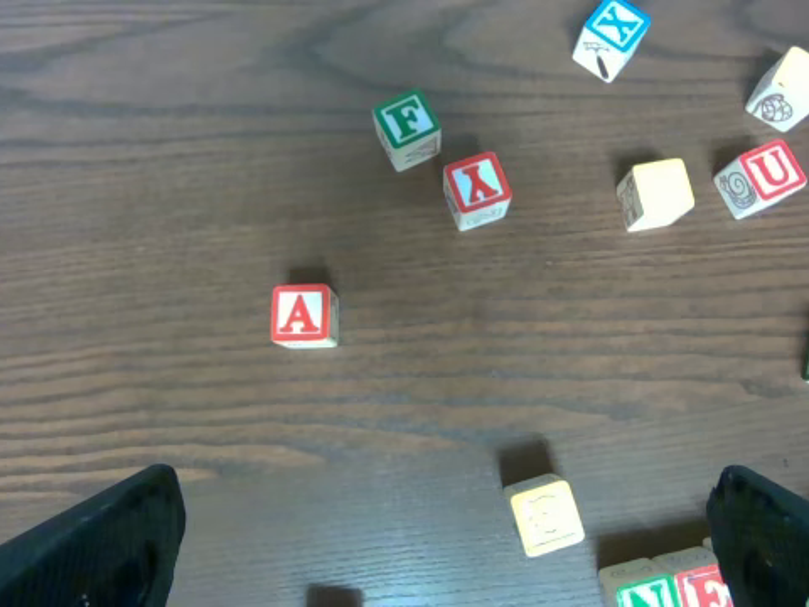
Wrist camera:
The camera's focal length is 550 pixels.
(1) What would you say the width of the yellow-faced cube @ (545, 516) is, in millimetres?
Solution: Approximately 32 millimetres
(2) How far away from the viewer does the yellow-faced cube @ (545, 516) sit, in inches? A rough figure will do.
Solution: Approximately 11 inches
